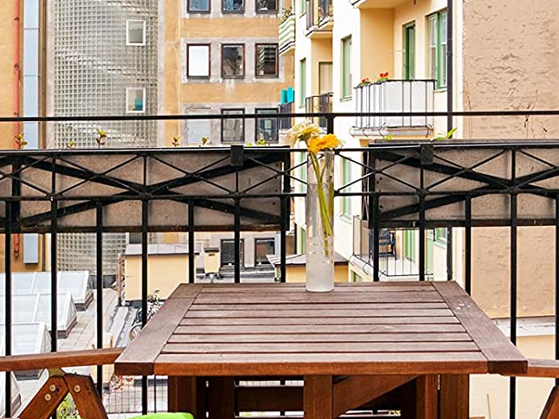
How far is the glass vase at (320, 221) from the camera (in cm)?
328.7
